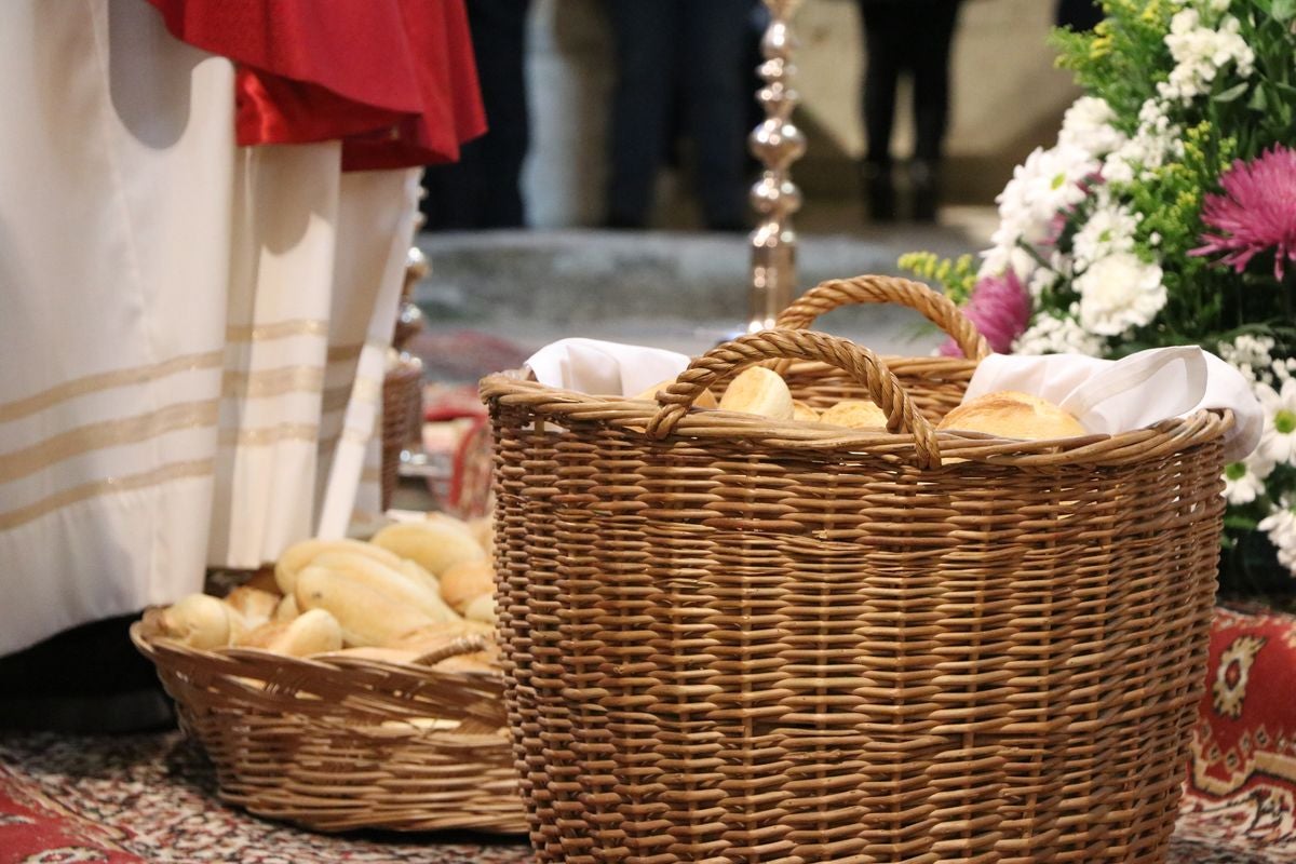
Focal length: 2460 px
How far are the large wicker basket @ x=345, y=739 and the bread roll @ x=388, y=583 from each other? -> 0.20 m.
